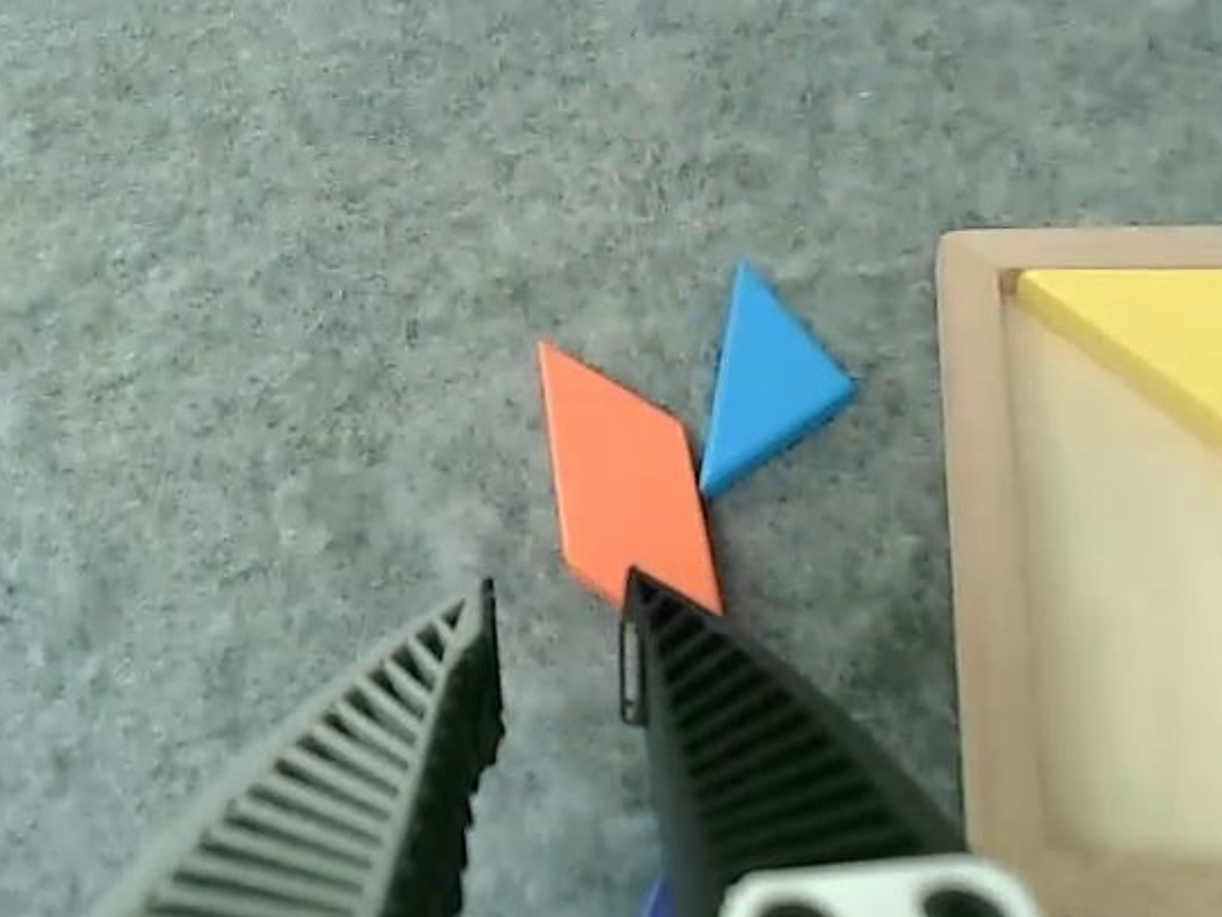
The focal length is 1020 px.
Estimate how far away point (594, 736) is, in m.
0.172
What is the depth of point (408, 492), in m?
0.197
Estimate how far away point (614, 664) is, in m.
0.176
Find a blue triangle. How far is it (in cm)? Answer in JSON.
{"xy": [777, 383], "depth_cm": 18.6}
